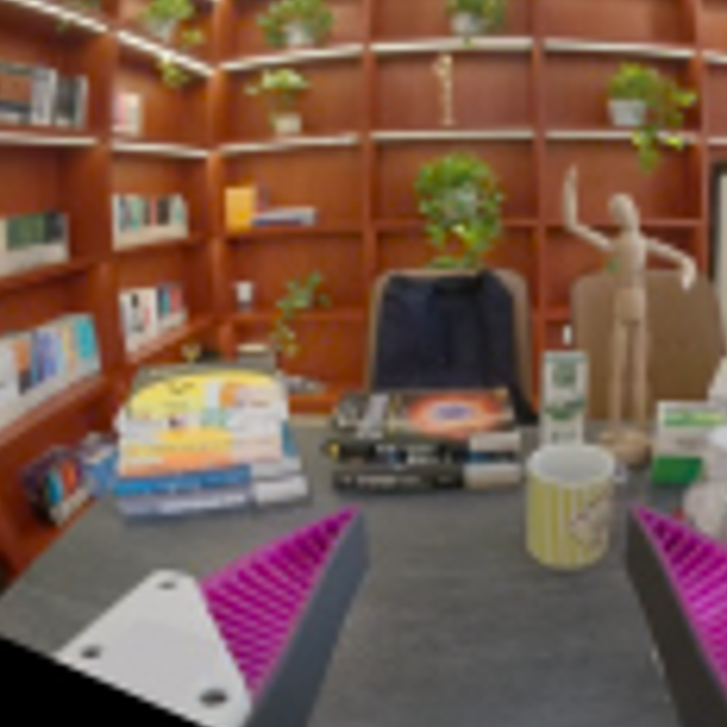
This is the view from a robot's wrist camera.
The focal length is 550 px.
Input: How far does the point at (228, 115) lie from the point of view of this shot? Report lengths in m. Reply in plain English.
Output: The distance from the camera to the point at (228, 115) is 2.639 metres.
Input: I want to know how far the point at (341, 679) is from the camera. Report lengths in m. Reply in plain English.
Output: The estimated depth of the point at (341, 679) from the camera is 0.358 metres.
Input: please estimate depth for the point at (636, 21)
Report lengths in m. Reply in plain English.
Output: The point at (636, 21) has a depth from the camera of 2.086 metres.
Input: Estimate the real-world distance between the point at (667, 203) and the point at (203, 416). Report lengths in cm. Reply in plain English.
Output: A string stretched from the point at (667, 203) to the point at (203, 416) would measure 251.3 centimetres.
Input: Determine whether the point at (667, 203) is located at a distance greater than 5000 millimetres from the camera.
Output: No
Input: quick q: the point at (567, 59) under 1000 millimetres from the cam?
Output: No
